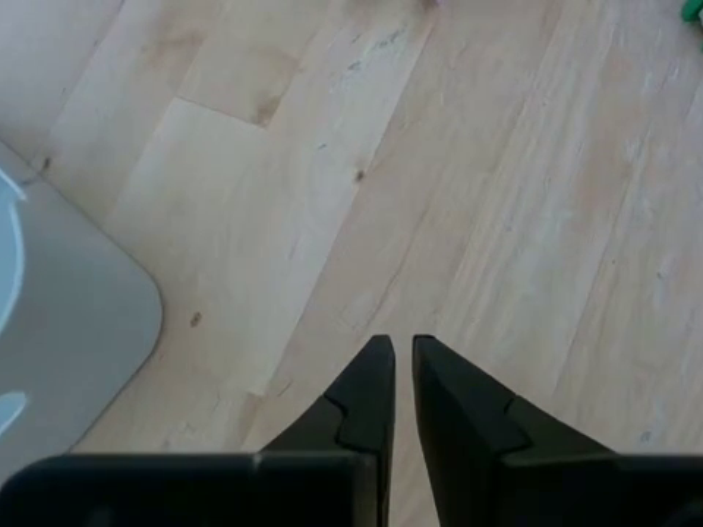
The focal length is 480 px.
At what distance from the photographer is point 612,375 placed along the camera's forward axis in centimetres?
15.9

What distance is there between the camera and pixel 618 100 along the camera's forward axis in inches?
7.16

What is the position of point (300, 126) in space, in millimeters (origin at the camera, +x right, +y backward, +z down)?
(-21, -195, -56)

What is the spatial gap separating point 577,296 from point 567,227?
2.6cm

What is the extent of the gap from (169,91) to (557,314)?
0.183 metres

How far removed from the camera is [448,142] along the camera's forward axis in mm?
186

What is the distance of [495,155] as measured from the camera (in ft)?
0.599

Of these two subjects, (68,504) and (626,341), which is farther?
(626,341)

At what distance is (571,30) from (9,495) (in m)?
0.224

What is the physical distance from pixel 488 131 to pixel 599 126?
0.042 m

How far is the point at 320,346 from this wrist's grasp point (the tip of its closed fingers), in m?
0.069

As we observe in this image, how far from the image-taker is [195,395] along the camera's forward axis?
0.175 m

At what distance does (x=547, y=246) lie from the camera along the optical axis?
172 millimetres

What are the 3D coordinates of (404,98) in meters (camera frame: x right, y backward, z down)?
(0.022, -0.193, -0.067)

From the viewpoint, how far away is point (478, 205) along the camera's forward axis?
179 millimetres

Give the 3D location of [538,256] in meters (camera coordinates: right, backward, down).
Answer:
(0.068, -0.172, -0.002)

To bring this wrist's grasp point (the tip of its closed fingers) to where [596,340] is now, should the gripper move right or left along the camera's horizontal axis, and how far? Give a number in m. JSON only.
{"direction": "right", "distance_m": 0.074}

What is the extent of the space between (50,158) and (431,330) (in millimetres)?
178

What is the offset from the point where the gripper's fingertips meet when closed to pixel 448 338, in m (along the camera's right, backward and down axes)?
(0.024, -0.060, 0.007)

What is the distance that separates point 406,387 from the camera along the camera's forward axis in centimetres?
16.7

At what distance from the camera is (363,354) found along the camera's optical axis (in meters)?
0.093

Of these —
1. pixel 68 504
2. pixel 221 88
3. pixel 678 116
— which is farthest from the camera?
pixel 221 88

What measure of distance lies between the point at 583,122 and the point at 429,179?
0.063m

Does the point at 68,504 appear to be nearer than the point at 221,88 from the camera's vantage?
Yes

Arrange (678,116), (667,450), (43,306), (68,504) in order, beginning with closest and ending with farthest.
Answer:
(68,504) < (43,306) < (667,450) < (678,116)

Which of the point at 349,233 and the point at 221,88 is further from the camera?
the point at 221,88

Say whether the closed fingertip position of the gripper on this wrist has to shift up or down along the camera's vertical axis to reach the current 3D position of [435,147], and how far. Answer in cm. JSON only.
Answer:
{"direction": "up", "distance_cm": 6.6}
